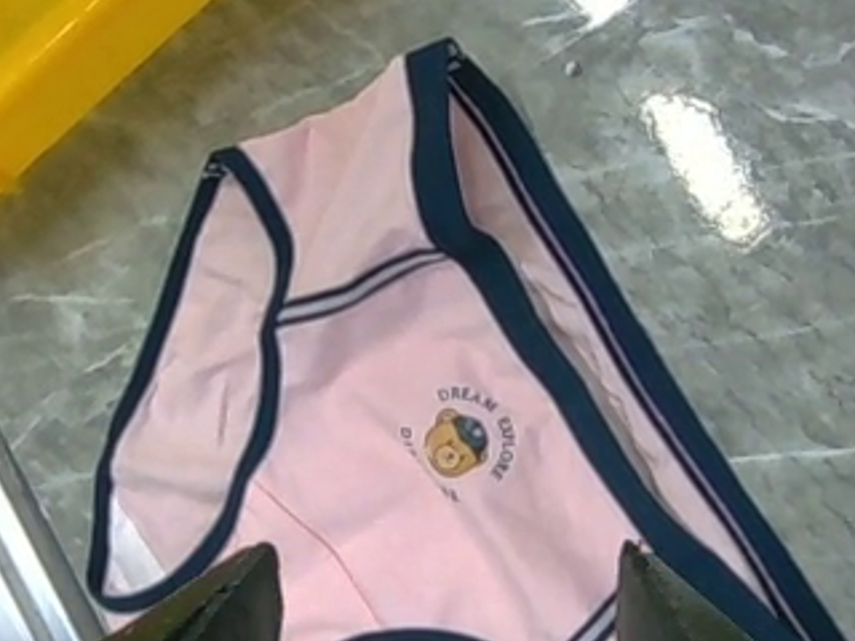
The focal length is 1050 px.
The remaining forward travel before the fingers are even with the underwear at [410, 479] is 142 millimetres.
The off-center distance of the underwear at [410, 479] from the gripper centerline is 20 millimetres to the left.
